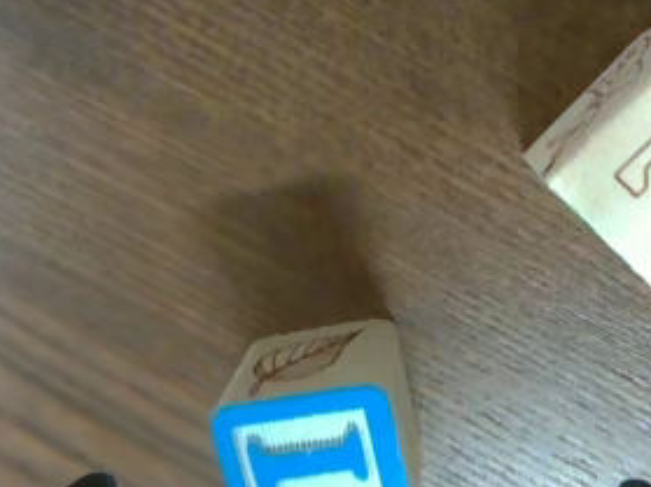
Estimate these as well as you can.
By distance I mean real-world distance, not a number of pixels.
How far is it from point 129,446 over to point 297,439? Roughly is fine. Use a full sentence.
=> In the real scene, point 129,446 and point 297,439 are separated by 6 cm, point to point.
Please compare point 330,460 and point 411,360 and say which is nearer to the camera. Use a full sentence.
=> Checking point 330,460 against point 411,360, the one with less depth is point 330,460.
Estimate how far from the lens point 320,294 is. Roughly is fine. Use a full sentence.
=> The depth of point 320,294 is 15 cm.
Point 10,341 nearer to the lens than point 297,439?
=> No.
